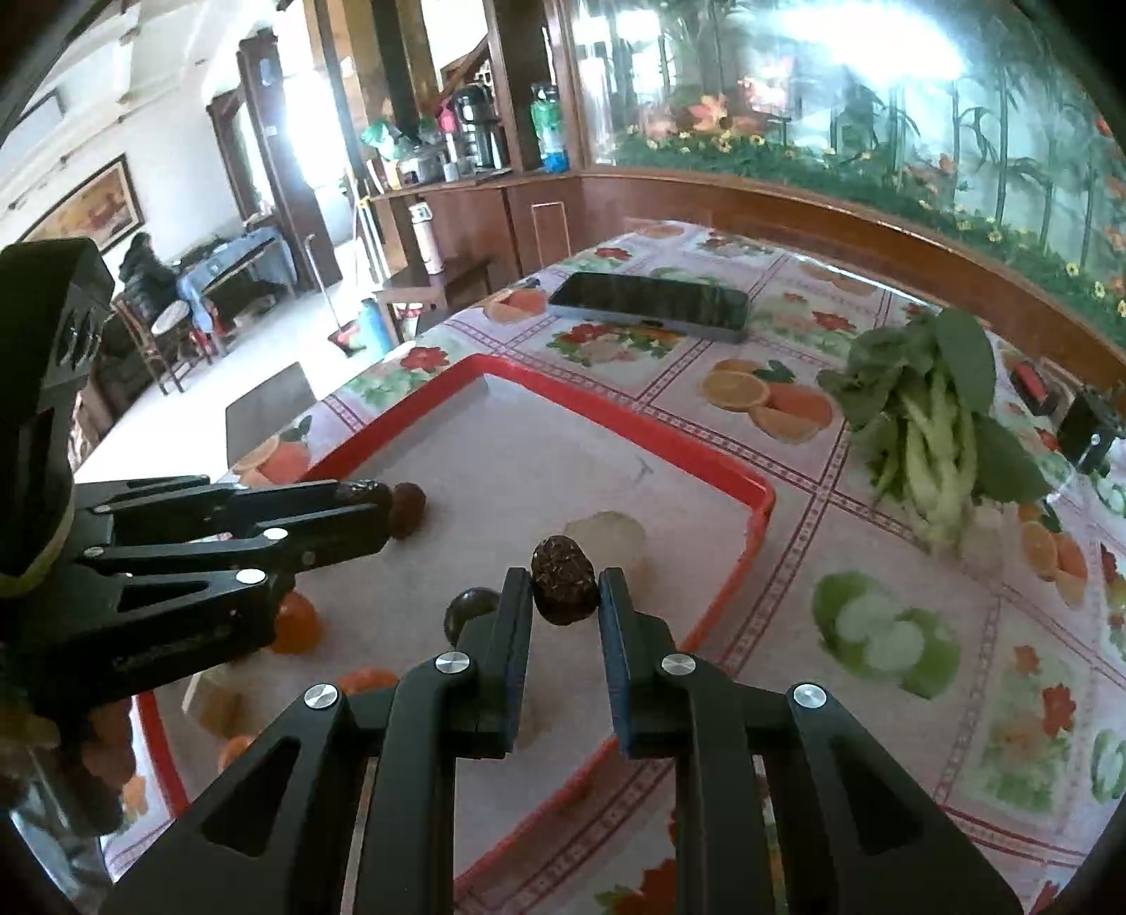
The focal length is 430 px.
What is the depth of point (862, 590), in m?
0.15
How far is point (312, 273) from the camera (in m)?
2.87
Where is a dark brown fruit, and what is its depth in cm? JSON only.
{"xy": [408, 500], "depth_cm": 20.9}
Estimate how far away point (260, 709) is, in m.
0.14
